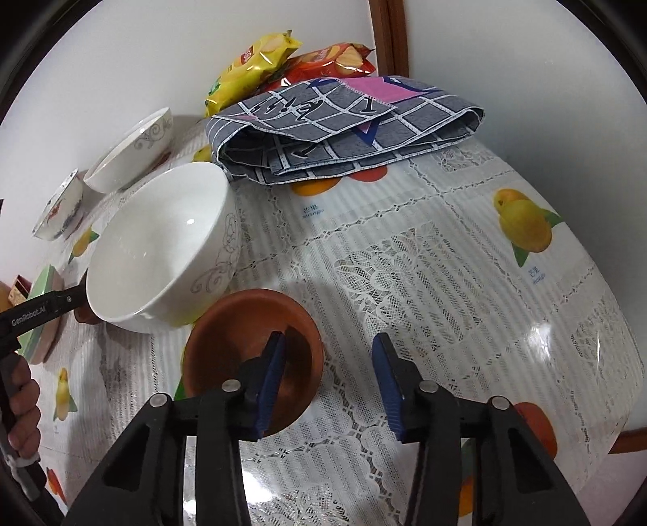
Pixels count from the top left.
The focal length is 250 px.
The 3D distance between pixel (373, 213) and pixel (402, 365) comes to 116mm.
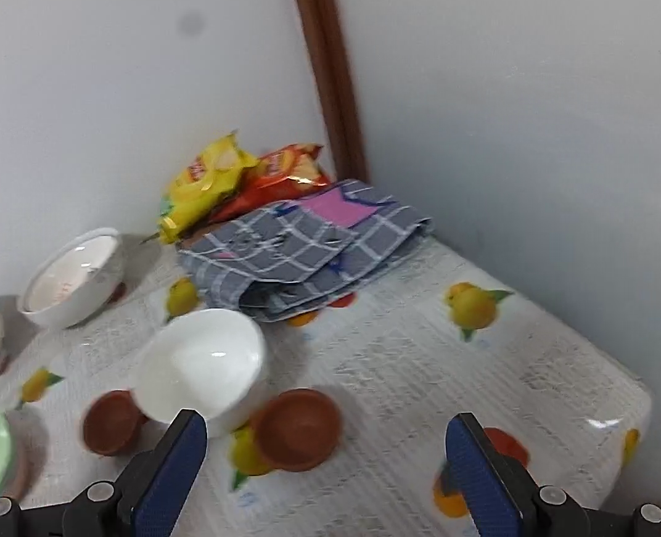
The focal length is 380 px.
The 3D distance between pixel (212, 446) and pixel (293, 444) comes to 78mm.
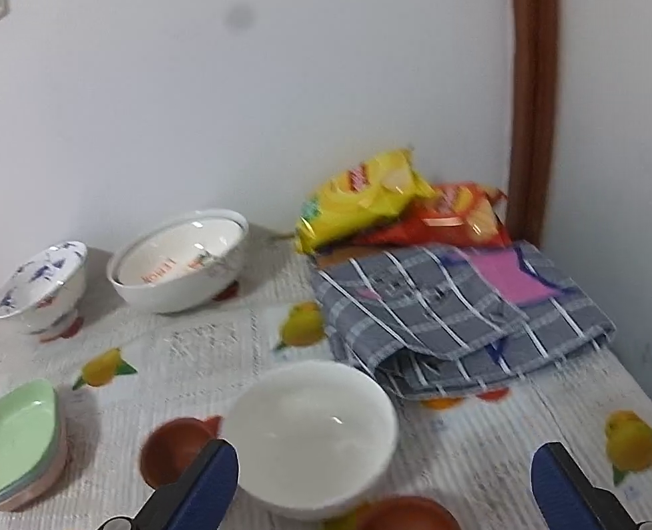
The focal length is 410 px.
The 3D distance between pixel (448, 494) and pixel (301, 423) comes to 127mm.
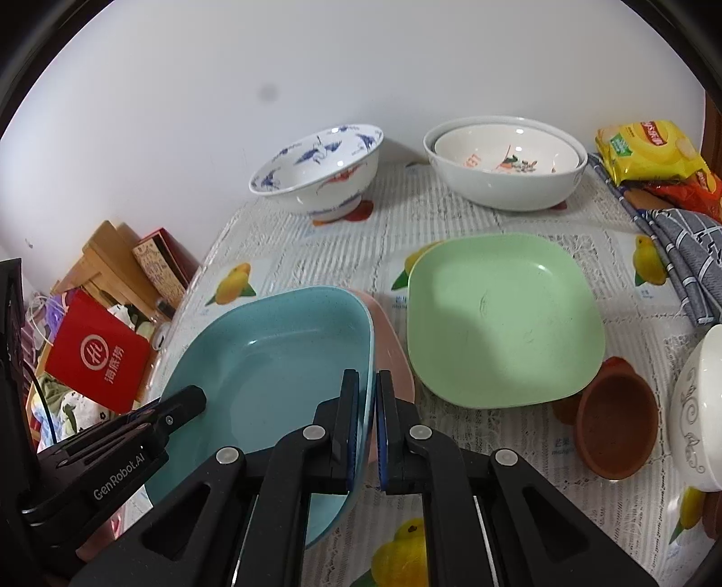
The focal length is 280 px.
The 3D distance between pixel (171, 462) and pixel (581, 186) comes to 504mm.
